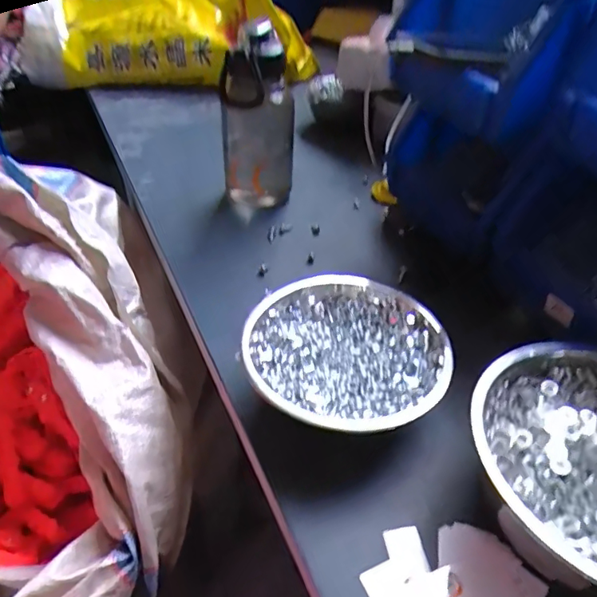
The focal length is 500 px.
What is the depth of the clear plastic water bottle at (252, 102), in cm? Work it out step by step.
Edges: (254, 19), (265, 207)
Physical size ≈ 25.0 cm
Size in the image = sqrt((265 - 254)^2 + (207 - 19)^2) = 188 px
Distance = focal length * physical size / size in the image = 500 * 25.0 / 188 = 66.5 cm
